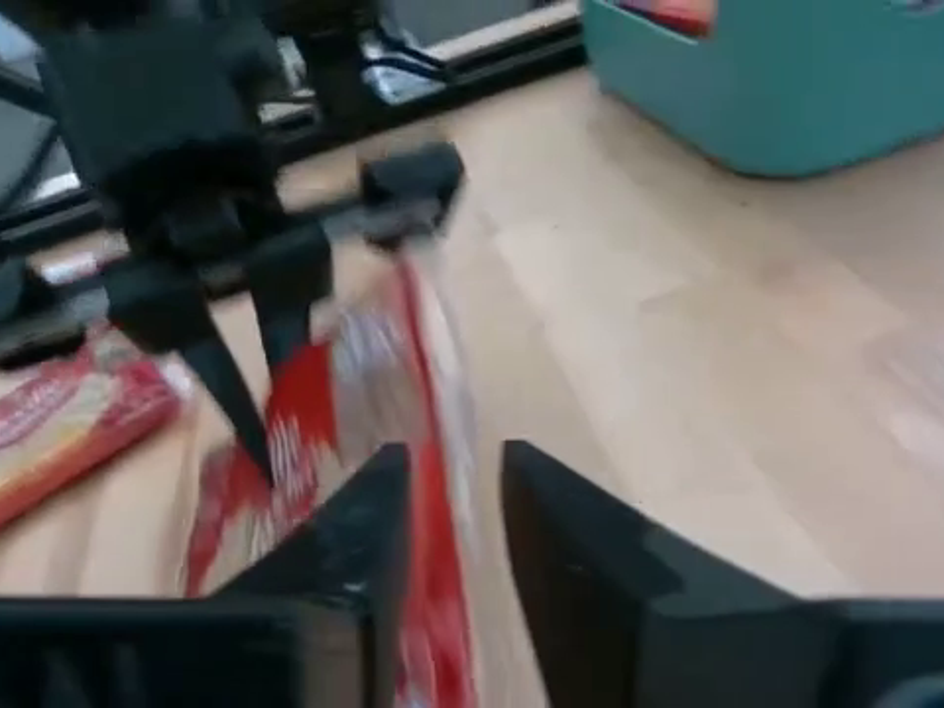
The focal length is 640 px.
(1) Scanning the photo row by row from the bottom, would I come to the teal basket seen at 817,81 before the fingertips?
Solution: No.
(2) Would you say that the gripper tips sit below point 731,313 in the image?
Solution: Yes.
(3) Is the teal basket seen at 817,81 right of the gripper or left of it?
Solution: Right.
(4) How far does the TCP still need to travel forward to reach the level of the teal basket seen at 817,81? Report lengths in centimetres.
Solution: Around 23.8 cm to go.
